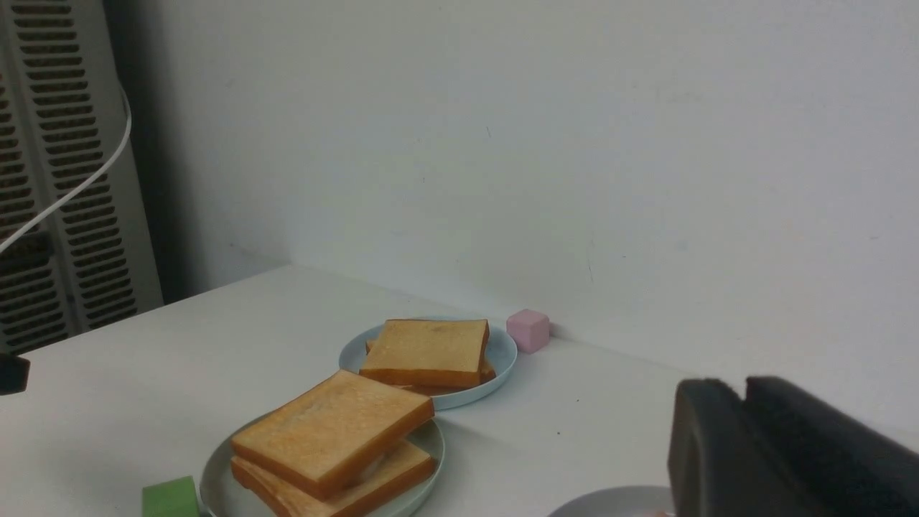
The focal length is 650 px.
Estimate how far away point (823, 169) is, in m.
0.527
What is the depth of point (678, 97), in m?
0.581
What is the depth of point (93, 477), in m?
0.541
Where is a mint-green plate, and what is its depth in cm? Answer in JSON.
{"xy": [231, 492], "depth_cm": 50.5}
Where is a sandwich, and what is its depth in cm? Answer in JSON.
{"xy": [426, 352], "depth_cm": 64.1}
